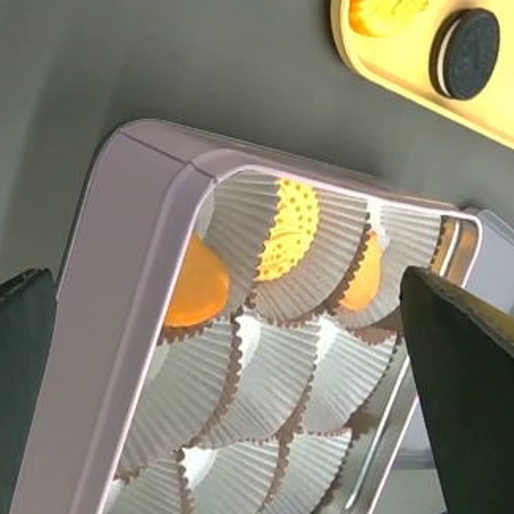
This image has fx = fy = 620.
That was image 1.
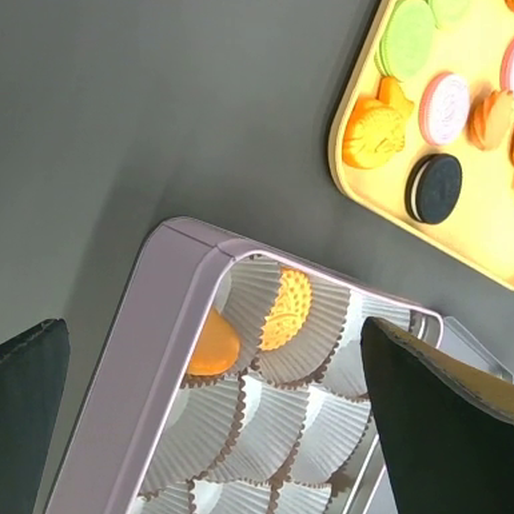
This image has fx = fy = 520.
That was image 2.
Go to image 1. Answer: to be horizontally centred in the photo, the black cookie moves left.
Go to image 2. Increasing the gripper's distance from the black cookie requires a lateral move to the left.
